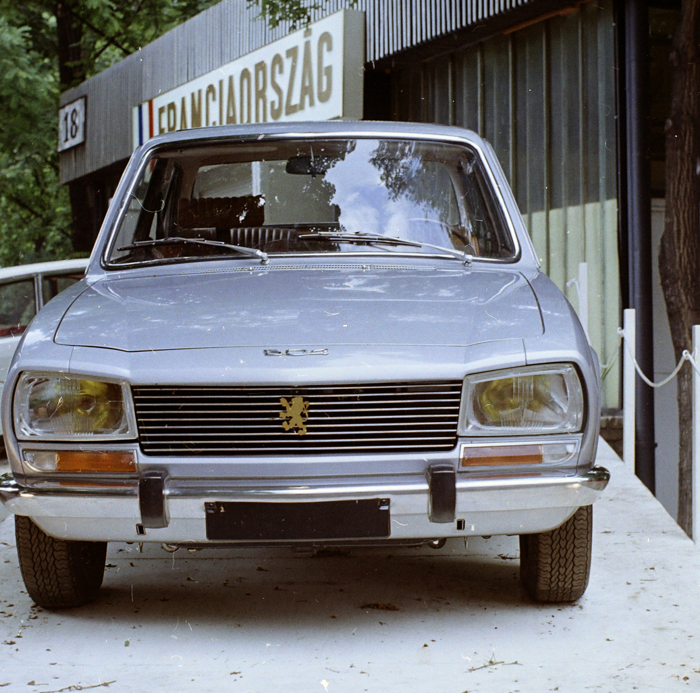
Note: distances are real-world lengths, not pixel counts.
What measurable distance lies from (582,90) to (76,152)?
478 inches

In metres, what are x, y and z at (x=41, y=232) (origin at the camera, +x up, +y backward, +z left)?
(2.76, -28.63, 7.45)

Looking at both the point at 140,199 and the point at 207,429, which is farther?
the point at 140,199

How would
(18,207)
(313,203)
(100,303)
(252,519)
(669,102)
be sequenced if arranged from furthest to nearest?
1. (18,207)
2. (669,102)
3. (313,203)
4. (100,303)
5. (252,519)

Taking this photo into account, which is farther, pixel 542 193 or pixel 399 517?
pixel 542 193

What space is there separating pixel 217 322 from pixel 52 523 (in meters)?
0.71

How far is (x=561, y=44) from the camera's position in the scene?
36.7ft

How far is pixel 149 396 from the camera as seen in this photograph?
320 centimetres

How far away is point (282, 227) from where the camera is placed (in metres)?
4.42

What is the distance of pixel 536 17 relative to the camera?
11.4m

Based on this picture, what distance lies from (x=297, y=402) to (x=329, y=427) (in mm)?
108

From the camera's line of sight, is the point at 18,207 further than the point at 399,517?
Yes

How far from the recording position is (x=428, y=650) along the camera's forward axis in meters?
3.13

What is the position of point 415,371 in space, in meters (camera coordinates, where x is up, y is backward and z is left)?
(-0.07, -3.15, -0.17)

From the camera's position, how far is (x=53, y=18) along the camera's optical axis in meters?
27.2

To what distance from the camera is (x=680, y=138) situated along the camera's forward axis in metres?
9.21

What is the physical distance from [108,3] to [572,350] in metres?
18.9

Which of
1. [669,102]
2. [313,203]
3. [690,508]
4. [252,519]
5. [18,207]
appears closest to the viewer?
[252,519]

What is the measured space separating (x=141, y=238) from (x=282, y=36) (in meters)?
9.99

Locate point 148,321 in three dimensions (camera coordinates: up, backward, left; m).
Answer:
(0.07, -3.42, 0.58)

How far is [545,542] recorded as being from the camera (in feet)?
11.3

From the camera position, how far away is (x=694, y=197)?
9269 mm

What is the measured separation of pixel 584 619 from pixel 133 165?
2.49 metres
